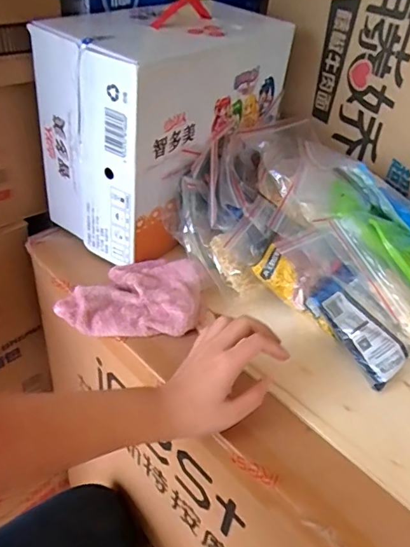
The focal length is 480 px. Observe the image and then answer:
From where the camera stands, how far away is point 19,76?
583 mm

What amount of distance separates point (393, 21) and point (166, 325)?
48.3 centimetres

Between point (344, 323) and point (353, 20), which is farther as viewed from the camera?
point (353, 20)

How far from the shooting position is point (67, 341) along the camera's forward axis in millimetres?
656

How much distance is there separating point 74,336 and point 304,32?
560mm

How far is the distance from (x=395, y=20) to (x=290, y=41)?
0.147 m

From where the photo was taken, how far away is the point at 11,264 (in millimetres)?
706

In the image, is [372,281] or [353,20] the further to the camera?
[353,20]

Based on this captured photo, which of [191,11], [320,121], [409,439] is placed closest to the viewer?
[409,439]

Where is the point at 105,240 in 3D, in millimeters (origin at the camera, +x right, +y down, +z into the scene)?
(-133, -45, 635)

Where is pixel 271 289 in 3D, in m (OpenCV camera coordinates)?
(0.082, 0.019, 0.592)

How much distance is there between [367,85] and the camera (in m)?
0.666

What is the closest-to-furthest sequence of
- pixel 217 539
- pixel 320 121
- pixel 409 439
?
pixel 409 439, pixel 217 539, pixel 320 121

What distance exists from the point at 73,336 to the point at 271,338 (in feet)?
0.990

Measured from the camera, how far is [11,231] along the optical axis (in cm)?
69.5

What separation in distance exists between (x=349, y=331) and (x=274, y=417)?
0.131 metres

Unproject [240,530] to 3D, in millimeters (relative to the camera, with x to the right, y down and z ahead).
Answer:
(38, 272, 518)

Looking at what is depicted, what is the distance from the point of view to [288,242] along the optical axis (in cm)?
57.4

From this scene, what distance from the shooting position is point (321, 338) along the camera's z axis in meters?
0.572

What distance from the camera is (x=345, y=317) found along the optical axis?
553 mm

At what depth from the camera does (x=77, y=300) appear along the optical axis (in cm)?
57.7

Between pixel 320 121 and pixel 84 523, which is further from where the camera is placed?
pixel 320 121

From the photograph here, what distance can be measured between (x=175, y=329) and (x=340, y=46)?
46.8 centimetres
